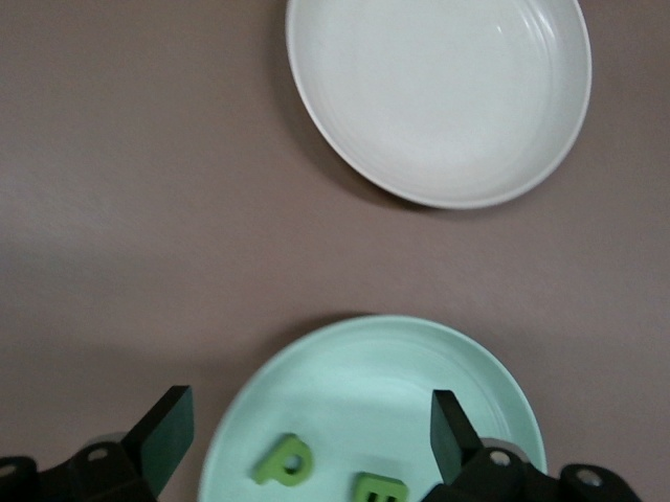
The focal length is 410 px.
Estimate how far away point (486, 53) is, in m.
0.273
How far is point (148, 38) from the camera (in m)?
0.237
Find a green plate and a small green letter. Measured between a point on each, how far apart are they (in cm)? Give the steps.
Green plate: pixel (350, 387), depth ≈ 24.1 cm
Small green letter: pixel (287, 464), depth ≈ 23.0 cm
Offset across the image ≈ 5.5 cm
Depth offset = 24.1 - 23.0 = 1.1 cm
Straight-line distance = √(offset across the image² + depth offset²) = √(5.5² + 1.1²) = 5.6 cm
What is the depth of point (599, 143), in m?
0.289
